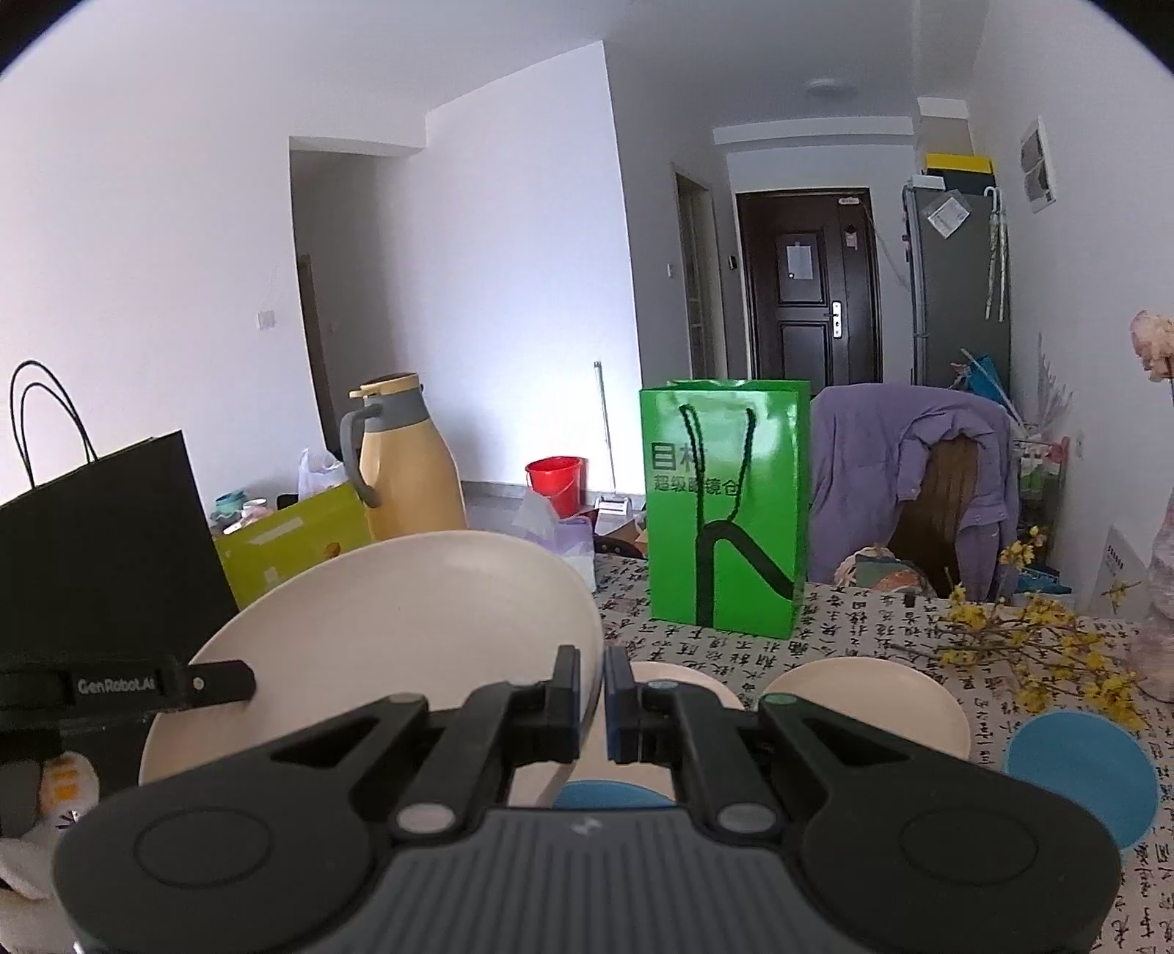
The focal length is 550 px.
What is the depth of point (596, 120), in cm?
242.4
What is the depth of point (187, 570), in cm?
41.9
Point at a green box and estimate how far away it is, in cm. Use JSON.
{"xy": [323, 525], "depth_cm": 63.3}
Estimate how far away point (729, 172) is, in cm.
421.9
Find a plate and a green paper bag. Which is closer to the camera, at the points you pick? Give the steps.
Plate: at (882, 693), depth ≈ 47.0 cm
Green paper bag: at (727, 478), depth ≈ 57.0 cm
Compare the depths: 47.0 < 57.0
Closer to the camera: plate
